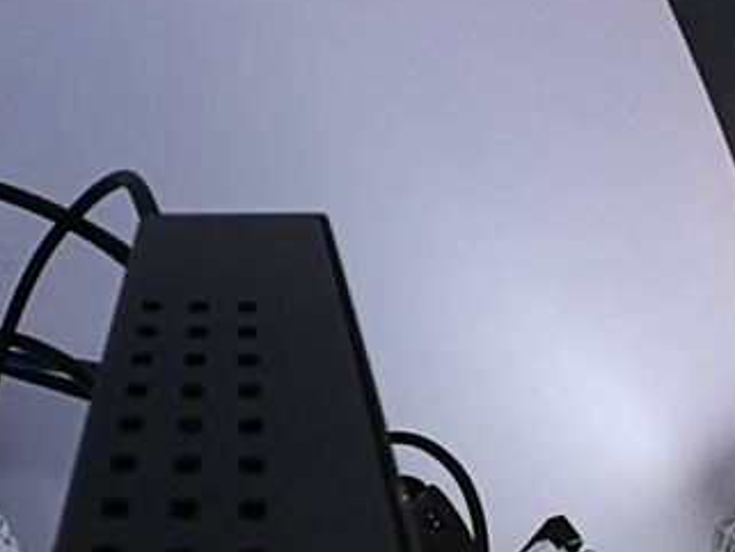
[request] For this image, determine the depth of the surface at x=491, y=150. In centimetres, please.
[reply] 84 centimetres
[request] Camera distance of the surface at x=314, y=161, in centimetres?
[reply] 78 centimetres
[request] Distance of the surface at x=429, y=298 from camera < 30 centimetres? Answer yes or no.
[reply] No
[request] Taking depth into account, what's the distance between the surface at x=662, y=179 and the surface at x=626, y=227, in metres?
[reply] 0.08 metres
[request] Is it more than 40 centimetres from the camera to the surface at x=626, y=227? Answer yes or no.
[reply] Yes
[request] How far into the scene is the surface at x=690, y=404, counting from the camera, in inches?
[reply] 37 inches
